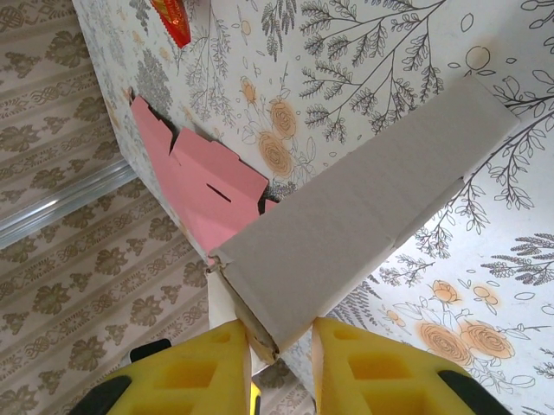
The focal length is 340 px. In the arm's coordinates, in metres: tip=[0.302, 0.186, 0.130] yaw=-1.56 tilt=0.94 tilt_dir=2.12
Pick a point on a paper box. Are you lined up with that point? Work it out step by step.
Paper box: at (287, 268)
Spot straight below the gripper: (492, 147)
Gap right in the picture: about -0.007 m
Gap up in the picture: about 0.018 m (measured in the arm's xy plane; from this camera angle, the point appears below the landing spot)
Picture right, in the arm's axes = (cos(yaw), sin(yaw)) = (cos(-1.56), sin(-1.56)) = (0.011, -1.000)
Picture up, in the arm's axes = (-sin(yaw), cos(yaw)) = (1.000, 0.011)
Move = gap right * picture right + gap up * picture up = -0.007 * (0.011, -1.000) + 0.018 * (1.000, 0.011) = (0.018, 0.007) m
Goal = tip + move = (0.302, 0.186) + (0.018, 0.007) = (0.320, 0.193) m
Length of the move = sqrt(0.018^2 + 0.007^2) = 0.019 m
Lined up (within 0.02 m)? 0.019 < 0.02, so yes
